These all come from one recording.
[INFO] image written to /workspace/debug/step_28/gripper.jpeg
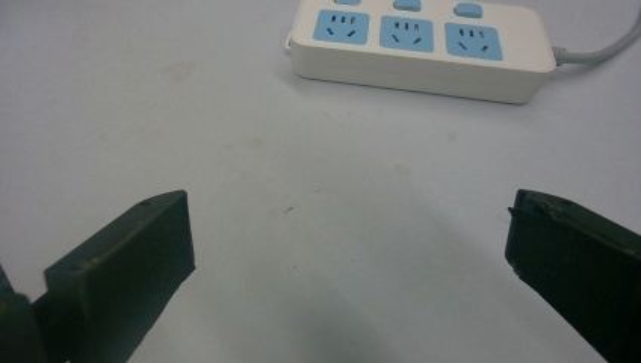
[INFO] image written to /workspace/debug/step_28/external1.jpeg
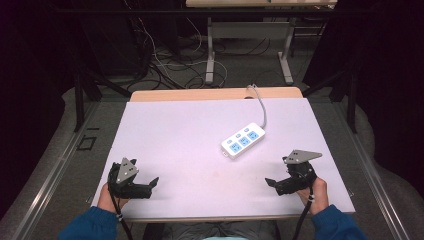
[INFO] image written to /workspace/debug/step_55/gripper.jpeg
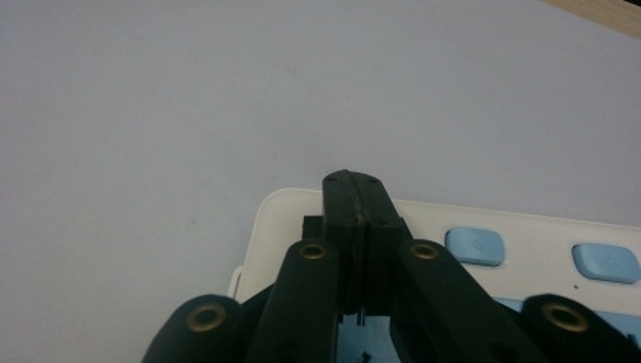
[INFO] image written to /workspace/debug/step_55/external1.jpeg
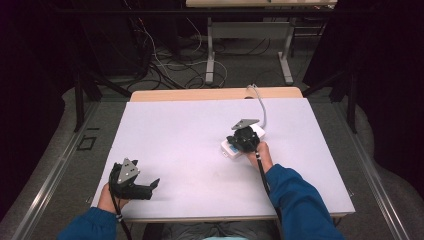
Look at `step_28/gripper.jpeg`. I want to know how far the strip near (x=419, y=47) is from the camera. 20.4 cm
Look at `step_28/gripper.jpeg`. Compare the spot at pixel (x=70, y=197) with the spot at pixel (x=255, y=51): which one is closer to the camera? the spot at pixel (x=70, y=197)
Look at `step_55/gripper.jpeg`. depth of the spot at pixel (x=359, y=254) 7.6 cm
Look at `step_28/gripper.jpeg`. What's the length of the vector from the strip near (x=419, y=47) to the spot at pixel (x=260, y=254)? 15.6 cm
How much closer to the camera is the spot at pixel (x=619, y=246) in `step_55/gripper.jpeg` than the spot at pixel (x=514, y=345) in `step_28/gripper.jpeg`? 3.8 cm
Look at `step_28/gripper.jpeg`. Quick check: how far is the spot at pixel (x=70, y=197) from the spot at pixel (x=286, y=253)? 12.4 cm
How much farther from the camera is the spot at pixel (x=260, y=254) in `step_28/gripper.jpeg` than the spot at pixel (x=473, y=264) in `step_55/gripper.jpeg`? 6.0 cm
